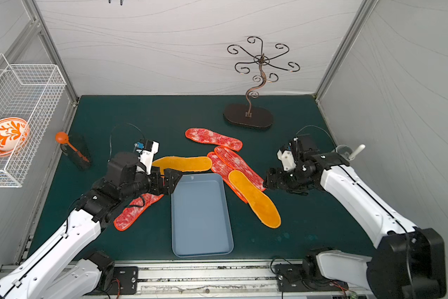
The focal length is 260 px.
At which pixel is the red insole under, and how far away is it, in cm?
(217, 167), 99.5 cm
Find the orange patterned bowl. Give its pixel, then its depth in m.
(2, 136), 0.675 m
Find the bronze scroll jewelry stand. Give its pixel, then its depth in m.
(242, 114), 1.154 m
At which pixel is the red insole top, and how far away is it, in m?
(197, 135), 1.092 m
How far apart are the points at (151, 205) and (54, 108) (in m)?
0.446
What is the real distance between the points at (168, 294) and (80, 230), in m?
0.394
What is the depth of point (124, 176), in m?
0.595
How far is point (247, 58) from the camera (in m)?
0.938
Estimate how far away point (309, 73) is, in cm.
117.7
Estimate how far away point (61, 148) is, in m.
0.889
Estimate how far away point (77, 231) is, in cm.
50.4
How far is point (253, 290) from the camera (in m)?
0.749
